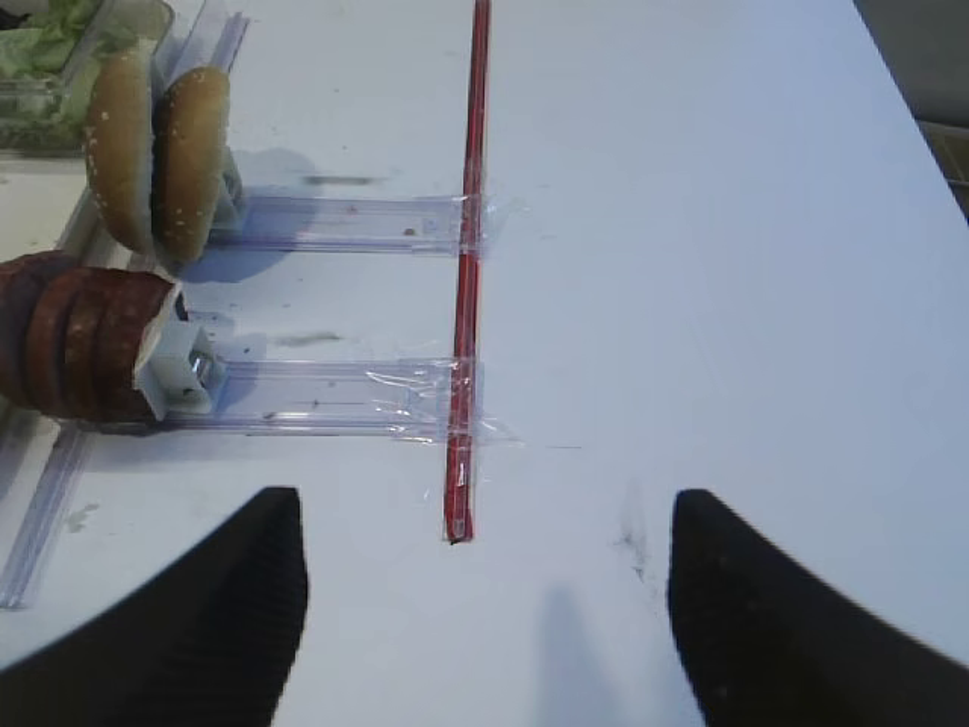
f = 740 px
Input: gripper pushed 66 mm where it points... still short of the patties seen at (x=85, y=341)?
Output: yes
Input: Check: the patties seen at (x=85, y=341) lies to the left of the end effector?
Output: yes
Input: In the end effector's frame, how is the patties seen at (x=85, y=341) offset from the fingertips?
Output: 152 mm to the left, 30 mm down and 165 mm forward
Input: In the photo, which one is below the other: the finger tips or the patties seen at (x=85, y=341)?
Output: the finger tips
